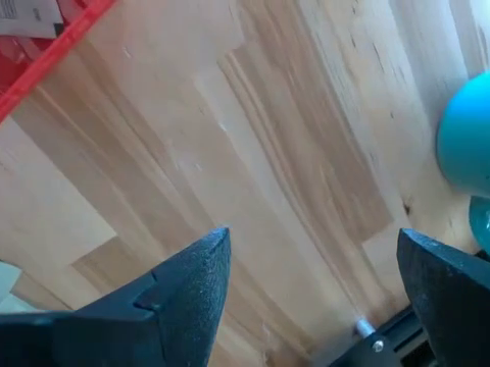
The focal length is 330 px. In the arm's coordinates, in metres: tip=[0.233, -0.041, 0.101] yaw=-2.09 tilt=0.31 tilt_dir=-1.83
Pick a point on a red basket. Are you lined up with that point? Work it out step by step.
Red basket: at (3, 62)
Spot straight below the gripper: (251, 165)
Gap right in the image ≈ -0.122 m
Gap up in the image ≈ 0.060 m
Image right, in the arm's axes = (cos(yaw), sin(yaw)) = (cos(-2.09), sin(-2.09)) = (-0.496, -0.868)
Image up, in the arm's axes = (-sin(yaw), cos(yaw)) = (0.868, -0.496)
Move = gap right * image right + gap up * image up = -0.122 * (-0.496, -0.868) + 0.060 * (0.868, -0.496) = (0.113, 0.076) m
Target = tip + move = (0.233, -0.041) + (0.113, 0.076) = (0.346, 0.035) m
Distance to move = sqrt(0.113^2 + 0.076^2) = 0.136 m
Lined up (within 0.02 m)? 0.136 >= 0.02, so no
